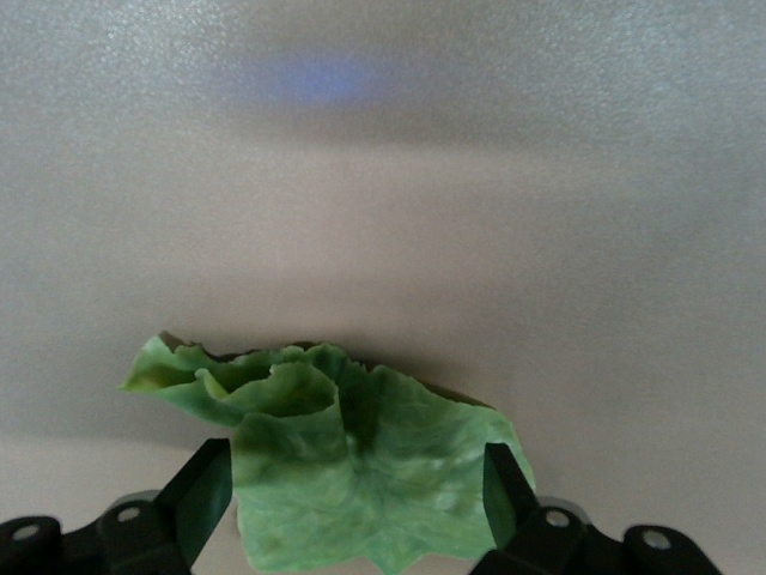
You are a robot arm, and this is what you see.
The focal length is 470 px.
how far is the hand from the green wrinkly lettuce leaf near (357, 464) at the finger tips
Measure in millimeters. I'd put it at 13 millimeters.
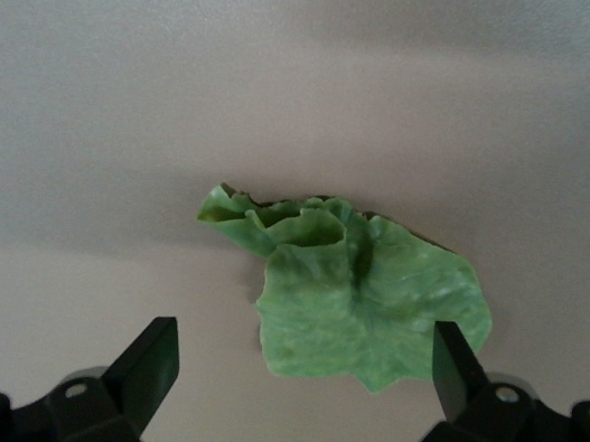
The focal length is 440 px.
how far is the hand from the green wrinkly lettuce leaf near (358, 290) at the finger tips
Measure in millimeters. I'd put it at 42 millimeters.
